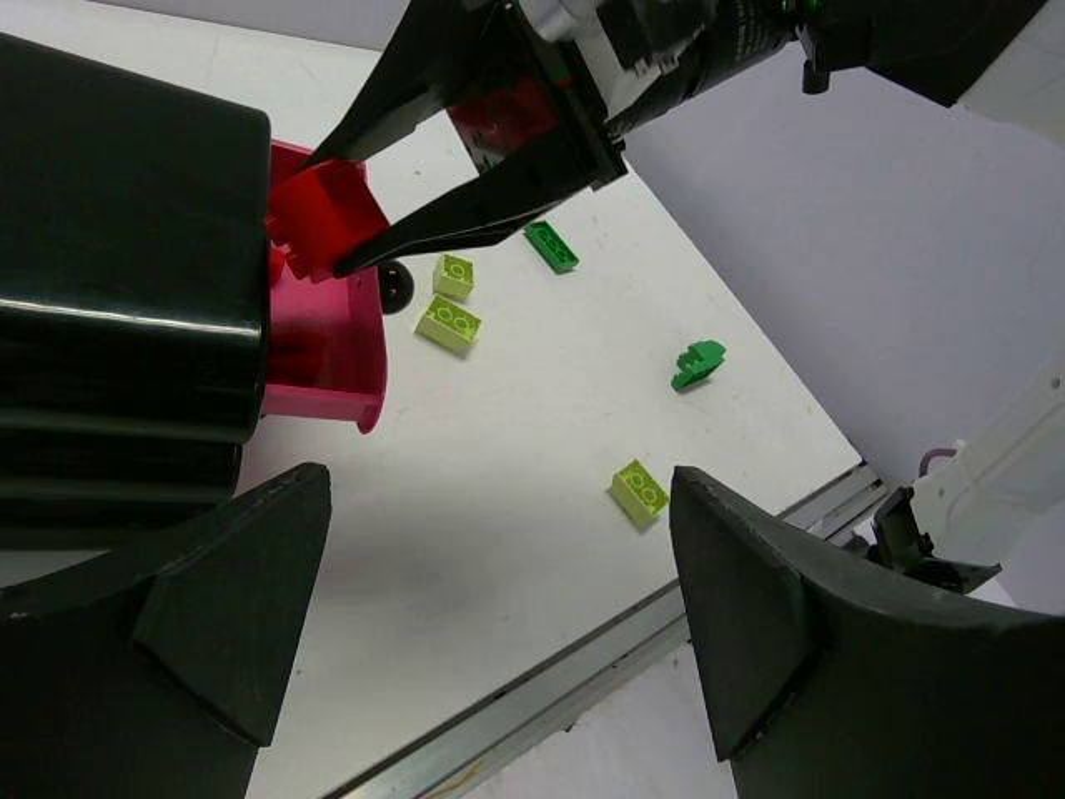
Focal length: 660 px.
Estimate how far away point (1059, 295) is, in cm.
67.1
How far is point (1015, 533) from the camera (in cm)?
46.1
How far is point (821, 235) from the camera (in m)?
0.83
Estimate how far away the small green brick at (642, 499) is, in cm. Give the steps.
Physical size ≈ 4.7 cm
Edge pixels: (619, 473), (656, 515)
Size in pixels = sqrt((656 - 619)^2 + (515 - 473)^2) = 56 px
Depth = focal length * physical size / size in pixels = 660 * 4.7 / 56 = 55.4 cm
